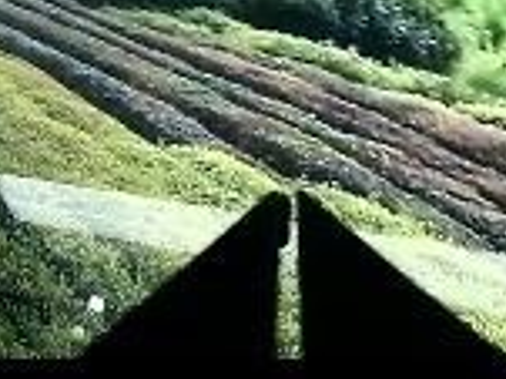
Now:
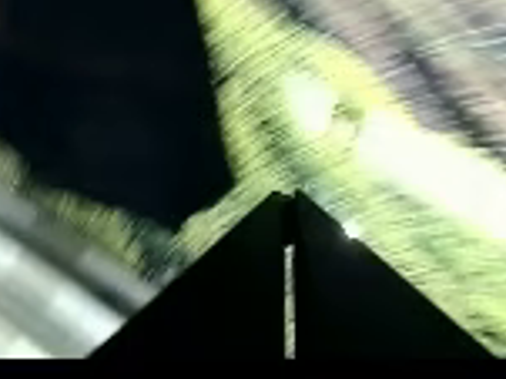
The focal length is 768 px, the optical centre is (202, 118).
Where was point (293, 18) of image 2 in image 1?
[147, 135]
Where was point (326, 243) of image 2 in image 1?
on the gripper
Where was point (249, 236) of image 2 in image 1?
on the gripper
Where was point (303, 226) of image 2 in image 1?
on the gripper
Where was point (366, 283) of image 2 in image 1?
on the gripper
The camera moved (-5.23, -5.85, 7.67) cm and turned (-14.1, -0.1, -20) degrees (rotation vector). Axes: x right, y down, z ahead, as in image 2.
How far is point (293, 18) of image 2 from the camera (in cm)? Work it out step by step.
Match in image 1: (147, 135)
Lens distortion: small
With the camera's turn undone = (147, 135) rotated by (14.1, 0.1, 20) degrees = (178, -73)
Shift in x = 178 − 293 = -115 px
Pixels from centre = 178 − 202 = -24 px
Depth = (focal length × move right − pixels from centre × move ahead) / shift = (768 × (-5.23) − (-24) × 7.67) / (-115) = (-4016.64 − (-184.08)) / (-115) = -3832.56 / (-115) = 33.3 cm
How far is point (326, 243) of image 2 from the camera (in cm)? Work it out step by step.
Match in image 1: it moves with the camera, so can't triangulate
Estimated depth ≈ 13.6 cm
